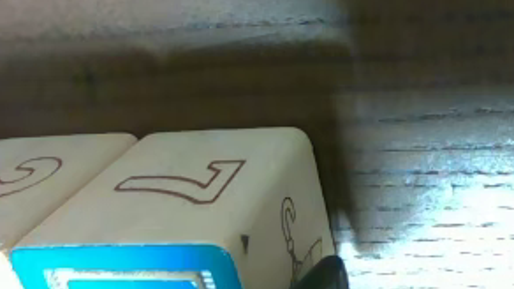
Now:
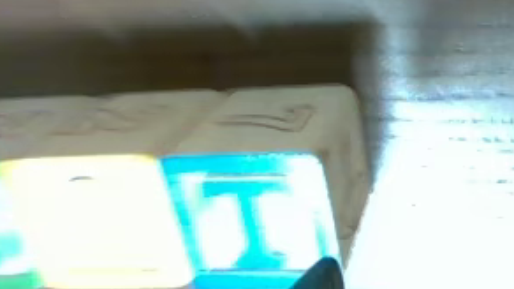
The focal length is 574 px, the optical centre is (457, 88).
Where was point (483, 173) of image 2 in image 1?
[462, 215]
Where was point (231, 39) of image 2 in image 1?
[112, 51]
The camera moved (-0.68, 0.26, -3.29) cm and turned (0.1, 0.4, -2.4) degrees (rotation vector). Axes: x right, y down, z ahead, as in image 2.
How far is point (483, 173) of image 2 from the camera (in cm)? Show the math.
Match in image 1: (462, 215)
Lens distortion: small
Corrected for the turn = (462, 215) rotated by (-0.1, -0.4, 2.4) degrees = (453, 216)
Disparity in y = 216 - 173 = 43 px
Pixels from centre = 216 - 88 = 128 px
Depth = (focal length * move down - pixels from centre * move ahead) / disparity = (574 * 0.26 - 128 * (-3.29)) / 43 = (149.24 - (-421.12)) / 43 = 570.36 / 43 = 13.3 cm
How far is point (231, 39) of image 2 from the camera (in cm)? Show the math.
Match in image 1: (112, 51)
Lens distortion: small
Corrected for the turn = (112, 51) rotated by (-0.1, -0.4, 2.4) degrees = (108, 37)
Disparity in x = 108 - 231 = -123 px
Pixels from centre = 108 - 457 = -349 px
Depth = (focal length * move right - pixels from centre * move ahead) / disparity = (574 * (-0.68) - (-349) * (-3.29)) / (-123) = (-390.32 - 1148.21) / (-123) = -1538.53 / (-123) = 12.5 cm
